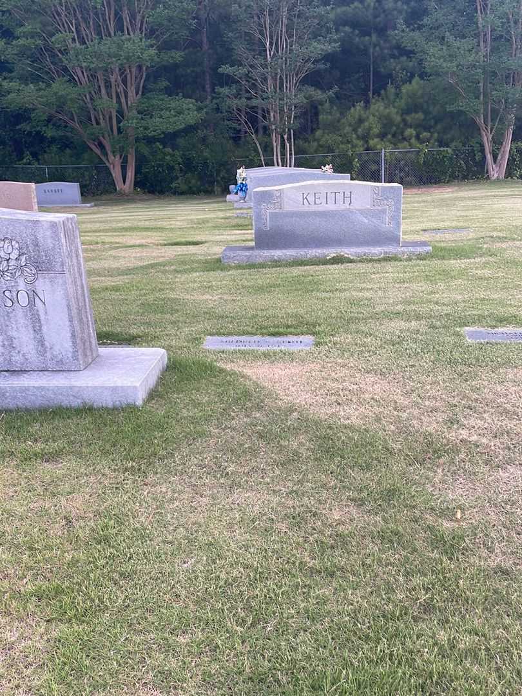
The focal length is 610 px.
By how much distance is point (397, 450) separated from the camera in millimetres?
2988

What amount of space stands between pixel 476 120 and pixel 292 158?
8219mm

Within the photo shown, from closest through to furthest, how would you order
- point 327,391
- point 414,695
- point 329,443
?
point 414,695
point 329,443
point 327,391

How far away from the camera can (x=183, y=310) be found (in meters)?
5.98

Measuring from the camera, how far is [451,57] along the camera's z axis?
25.2m

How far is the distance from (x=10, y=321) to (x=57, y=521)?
5.22 ft

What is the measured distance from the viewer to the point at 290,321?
5.36 meters

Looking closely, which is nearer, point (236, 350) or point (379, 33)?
point (236, 350)

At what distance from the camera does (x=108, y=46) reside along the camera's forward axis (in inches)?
981

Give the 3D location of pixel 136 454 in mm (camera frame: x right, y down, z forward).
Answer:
(-622, 531, 3033)

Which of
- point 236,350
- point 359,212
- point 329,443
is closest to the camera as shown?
point 329,443

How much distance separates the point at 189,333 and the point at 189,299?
4.51 ft

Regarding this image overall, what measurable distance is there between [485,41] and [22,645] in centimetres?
3037

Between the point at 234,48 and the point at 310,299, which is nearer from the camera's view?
the point at 310,299

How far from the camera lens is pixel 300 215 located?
8.63 m

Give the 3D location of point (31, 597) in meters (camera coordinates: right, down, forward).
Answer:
(-0.80, 0.87, 2.10)

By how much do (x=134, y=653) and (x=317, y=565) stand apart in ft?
2.29

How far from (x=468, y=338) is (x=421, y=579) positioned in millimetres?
2857

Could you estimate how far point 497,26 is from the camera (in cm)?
2531

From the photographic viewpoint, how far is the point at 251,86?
29266 mm

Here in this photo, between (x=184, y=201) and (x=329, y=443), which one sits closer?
(x=329, y=443)

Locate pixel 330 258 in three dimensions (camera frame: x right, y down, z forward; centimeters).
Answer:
(96, -125, 841)

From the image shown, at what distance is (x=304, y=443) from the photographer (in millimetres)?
3104
